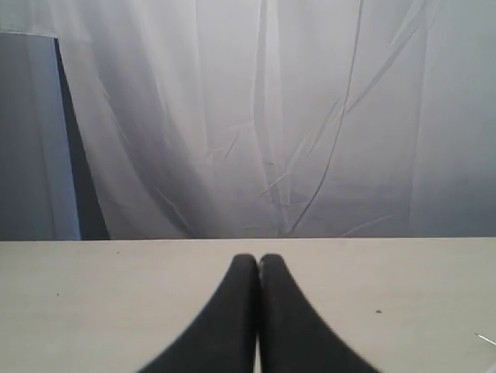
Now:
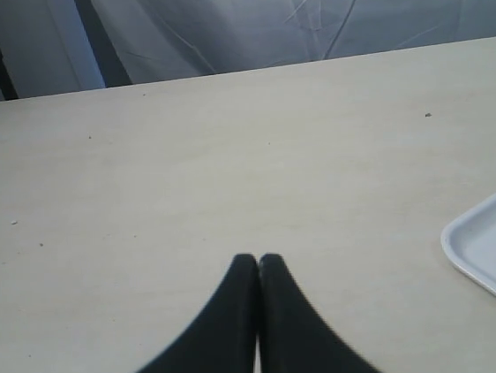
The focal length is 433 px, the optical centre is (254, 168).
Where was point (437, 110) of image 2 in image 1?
[386, 308]
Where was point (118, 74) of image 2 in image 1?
[95, 223]
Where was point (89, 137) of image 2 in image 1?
[56, 294]
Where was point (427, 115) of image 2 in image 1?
[377, 311]
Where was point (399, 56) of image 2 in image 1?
[356, 244]
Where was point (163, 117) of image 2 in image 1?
[133, 281]
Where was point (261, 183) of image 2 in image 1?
hidden
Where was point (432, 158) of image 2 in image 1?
[380, 361]
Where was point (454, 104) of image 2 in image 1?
[401, 303]
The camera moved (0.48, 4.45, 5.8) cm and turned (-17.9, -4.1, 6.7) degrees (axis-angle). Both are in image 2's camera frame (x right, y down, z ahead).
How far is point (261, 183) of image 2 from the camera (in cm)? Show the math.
In image 1: hidden, so can't triangulate
Depth by eye ~ 43.4 cm
